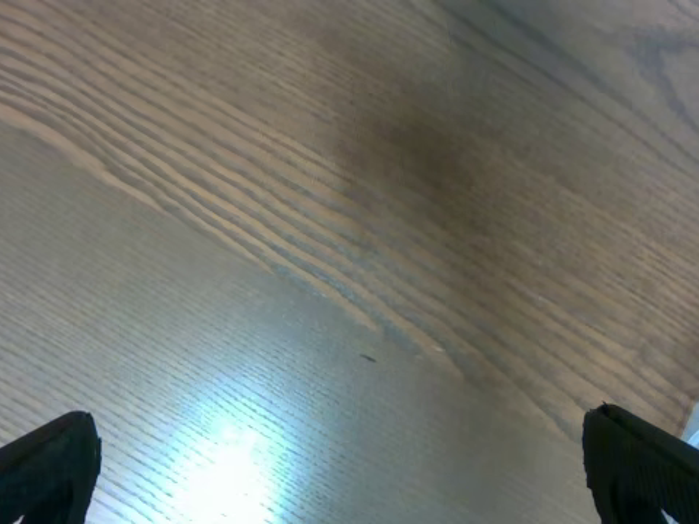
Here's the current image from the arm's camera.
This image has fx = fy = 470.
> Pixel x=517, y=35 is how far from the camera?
Around 31.3 cm.
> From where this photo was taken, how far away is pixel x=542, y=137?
Roughly 31.0 cm from the viewpoint.
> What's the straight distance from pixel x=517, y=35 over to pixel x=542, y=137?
About 7.1 cm apart.
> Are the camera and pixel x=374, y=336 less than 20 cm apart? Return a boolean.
False
